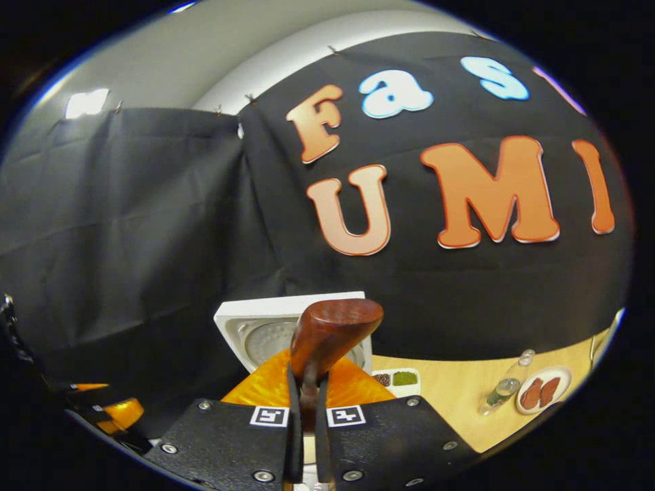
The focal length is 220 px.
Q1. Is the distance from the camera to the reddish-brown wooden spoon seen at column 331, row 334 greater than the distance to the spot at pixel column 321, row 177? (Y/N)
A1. N

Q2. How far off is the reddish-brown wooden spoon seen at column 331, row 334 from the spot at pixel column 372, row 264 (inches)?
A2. Looks like 24.5 in.

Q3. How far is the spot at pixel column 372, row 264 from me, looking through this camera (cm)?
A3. It's 68.2 cm away.

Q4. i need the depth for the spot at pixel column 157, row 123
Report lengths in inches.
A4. Roughly 24.5 in.

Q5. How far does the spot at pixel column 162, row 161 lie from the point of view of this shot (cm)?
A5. Close to 65.4 cm.

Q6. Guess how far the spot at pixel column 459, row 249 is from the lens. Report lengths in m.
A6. Roughly 0.512 m.

